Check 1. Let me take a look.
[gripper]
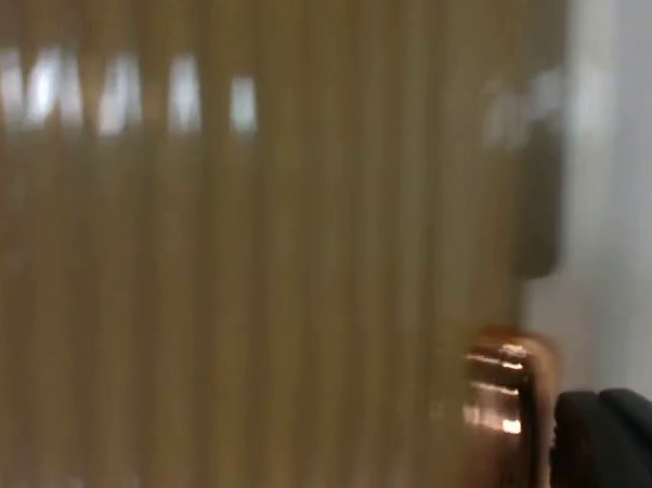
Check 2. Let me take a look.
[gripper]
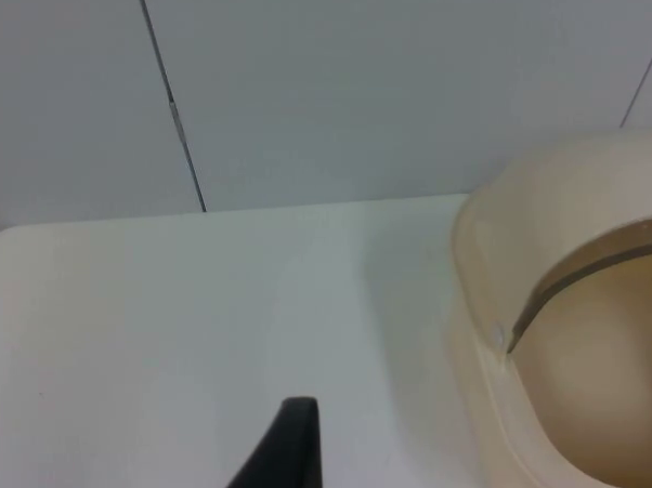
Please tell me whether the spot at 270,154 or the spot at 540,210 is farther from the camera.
the spot at 270,154

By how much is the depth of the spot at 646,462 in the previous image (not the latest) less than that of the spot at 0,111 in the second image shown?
452 mm

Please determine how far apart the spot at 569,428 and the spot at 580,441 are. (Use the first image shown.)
7 mm

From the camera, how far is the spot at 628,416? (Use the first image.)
103 mm

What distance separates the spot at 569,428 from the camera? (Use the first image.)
109 mm

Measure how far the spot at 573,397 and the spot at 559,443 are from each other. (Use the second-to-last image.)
9 mm

